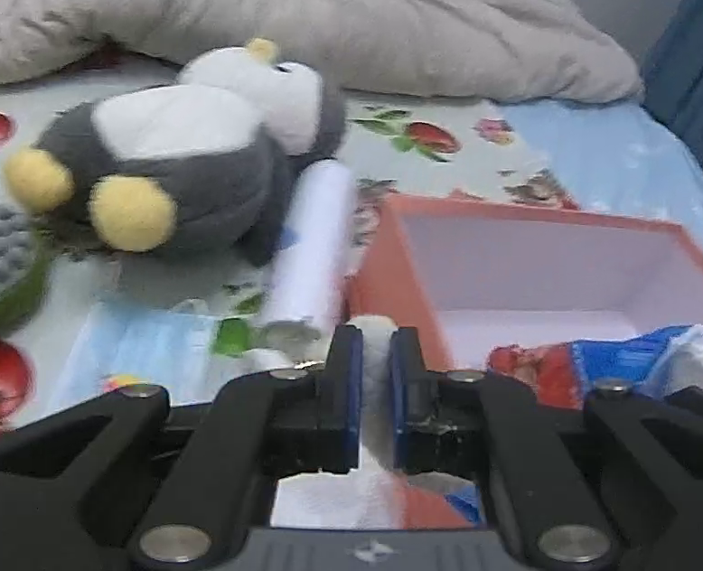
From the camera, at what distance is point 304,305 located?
0.47 meters

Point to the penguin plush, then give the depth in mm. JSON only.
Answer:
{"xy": [190, 171], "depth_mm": 444}

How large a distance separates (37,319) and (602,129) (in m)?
0.83

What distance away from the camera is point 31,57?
1.882 ft

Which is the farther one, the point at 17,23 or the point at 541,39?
the point at 541,39

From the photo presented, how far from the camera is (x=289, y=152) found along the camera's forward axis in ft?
1.85

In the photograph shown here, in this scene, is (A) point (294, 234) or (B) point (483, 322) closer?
(A) point (294, 234)

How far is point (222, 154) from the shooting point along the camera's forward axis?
466mm

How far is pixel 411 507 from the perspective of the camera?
39.9 centimetres

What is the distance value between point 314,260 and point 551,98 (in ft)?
2.02

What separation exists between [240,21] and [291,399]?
0.64 metres

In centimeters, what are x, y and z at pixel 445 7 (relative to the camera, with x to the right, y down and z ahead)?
(13.5, -39.5, 90.3)

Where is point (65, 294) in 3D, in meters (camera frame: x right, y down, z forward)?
(-0.210, 0.011, 0.467)

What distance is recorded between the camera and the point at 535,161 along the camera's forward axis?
2.663 ft

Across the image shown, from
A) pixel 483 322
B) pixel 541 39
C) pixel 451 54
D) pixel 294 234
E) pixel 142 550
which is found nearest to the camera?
pixel 142 550

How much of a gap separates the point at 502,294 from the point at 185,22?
411 millimetres

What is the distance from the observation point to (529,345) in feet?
1.91

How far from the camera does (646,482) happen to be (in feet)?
0.24
